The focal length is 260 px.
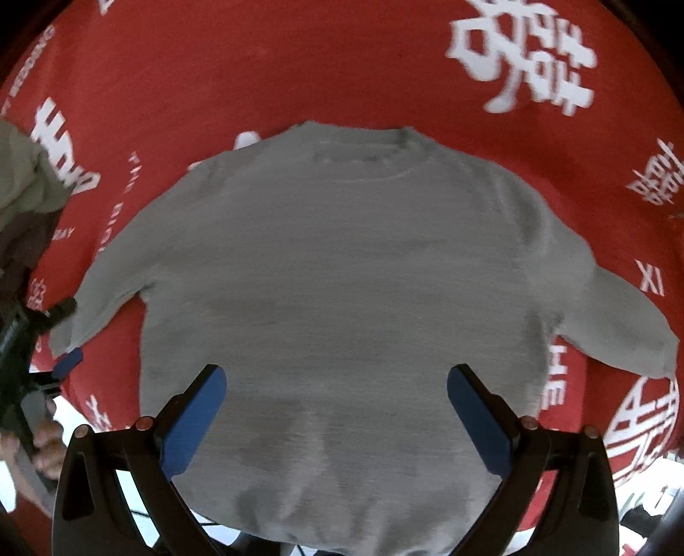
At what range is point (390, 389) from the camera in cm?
18.5

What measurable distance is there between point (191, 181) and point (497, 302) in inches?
13.97

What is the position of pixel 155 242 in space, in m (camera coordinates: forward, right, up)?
(0.248, -0.209, 0.056)

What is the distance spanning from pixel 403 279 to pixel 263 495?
217 mm

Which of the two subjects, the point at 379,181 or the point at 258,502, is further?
the point at 379,181

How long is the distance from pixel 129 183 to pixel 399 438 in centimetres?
53.4

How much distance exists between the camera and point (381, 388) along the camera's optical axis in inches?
7.28

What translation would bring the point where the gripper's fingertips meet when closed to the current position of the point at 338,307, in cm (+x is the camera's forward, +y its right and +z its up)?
(7.6, 0.2, 2.3)

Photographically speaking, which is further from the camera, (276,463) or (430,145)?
(430,145)

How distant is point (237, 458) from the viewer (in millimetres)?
162

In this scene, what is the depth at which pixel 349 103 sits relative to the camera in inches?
8.79

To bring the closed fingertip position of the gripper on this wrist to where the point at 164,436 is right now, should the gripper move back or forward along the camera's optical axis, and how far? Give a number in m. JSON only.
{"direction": "back", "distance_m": 0.070}

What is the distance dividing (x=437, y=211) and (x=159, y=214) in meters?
0.316

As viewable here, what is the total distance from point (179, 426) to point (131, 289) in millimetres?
263

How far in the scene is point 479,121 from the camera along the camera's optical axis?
20.4cm

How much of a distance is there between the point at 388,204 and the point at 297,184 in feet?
0.299

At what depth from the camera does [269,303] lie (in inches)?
8.29

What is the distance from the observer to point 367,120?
243mm

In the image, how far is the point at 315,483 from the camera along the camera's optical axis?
160 millimetres

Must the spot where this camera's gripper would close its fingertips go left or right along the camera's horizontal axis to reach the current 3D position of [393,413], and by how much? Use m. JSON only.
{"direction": "right", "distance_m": 0.043}

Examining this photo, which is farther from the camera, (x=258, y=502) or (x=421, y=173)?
(x=421, y=173)

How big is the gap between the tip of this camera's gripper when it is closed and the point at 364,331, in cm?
7.3

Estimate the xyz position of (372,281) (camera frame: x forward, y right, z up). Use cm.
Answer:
(21.0, 3.0, 0.8)

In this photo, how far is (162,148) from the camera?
29.1 centimetres

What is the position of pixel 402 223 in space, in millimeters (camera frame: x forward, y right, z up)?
(225, 61, 61)
